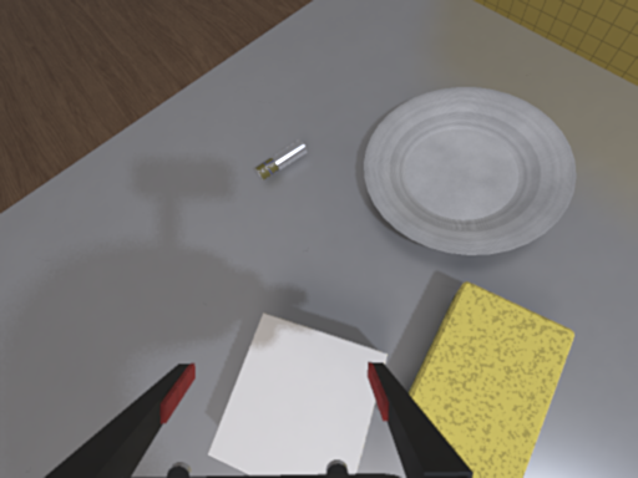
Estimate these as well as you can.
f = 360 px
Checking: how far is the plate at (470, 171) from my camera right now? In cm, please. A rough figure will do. 30 cm.
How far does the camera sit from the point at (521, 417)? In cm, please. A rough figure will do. Roughly 20 cm.
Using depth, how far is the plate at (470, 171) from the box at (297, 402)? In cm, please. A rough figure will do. 23 cm
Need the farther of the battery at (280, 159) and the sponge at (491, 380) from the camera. The battery, I'd say.
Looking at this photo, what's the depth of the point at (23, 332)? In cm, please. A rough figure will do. 32 cm from the camera.
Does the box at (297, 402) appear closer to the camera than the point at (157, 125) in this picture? Yes.
